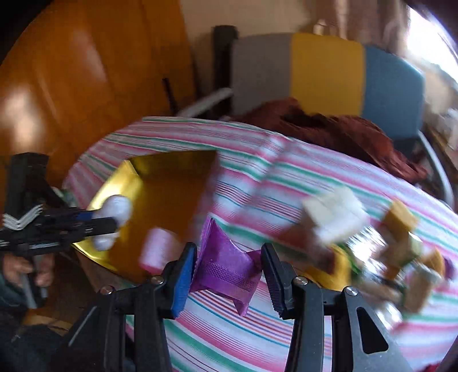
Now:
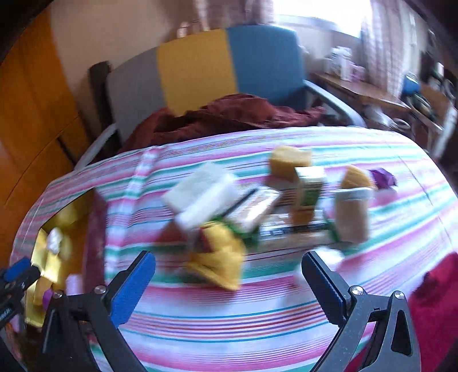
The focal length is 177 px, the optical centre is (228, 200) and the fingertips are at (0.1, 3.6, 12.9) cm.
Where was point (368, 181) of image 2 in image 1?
[440, 268]
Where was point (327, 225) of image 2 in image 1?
[403, 289]
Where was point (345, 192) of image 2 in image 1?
[427, 271]
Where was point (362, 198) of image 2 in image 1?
[433, 281]
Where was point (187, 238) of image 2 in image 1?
[311, 251]
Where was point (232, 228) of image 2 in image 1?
[351, 261]
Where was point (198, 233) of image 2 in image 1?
[329, 255]
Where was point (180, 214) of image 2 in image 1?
[321, 229]
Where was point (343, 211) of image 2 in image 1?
[417, 285]
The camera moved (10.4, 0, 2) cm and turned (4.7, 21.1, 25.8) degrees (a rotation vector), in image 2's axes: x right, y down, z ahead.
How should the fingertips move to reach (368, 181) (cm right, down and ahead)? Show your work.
Same point in image 1: (440, 268)
Lens distortion: too large to triangulate
Depth ~ 18.8 cm
Right of the camera ~ 19.5 cm
Down from the camera ~ -2.7 cm
Offset = (right, down, depth) - fingertips = (19.5, -2.7, 18.8) - (0.1, 3.6, 12.9) = (19.4, -6.3, 5.9) cm
If I closed now, would that point be between the fingertips? no
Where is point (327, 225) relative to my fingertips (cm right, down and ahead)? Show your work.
Same point in image 1: (403, 289)
Lens distortion: too large to triangulate
Depth ~ 20.7 cm
Right of the camera ~ 13.2 cm
Down from the camera ~ 3.2 cm
Offset = (right, down, depth) - fingertips = (13.2, 3.2, 20.7) - (0.1, 3.6, 12.9) = (13.1, -0.4, 7.8) cm
If I closed now, would that point be between the fingertips? no
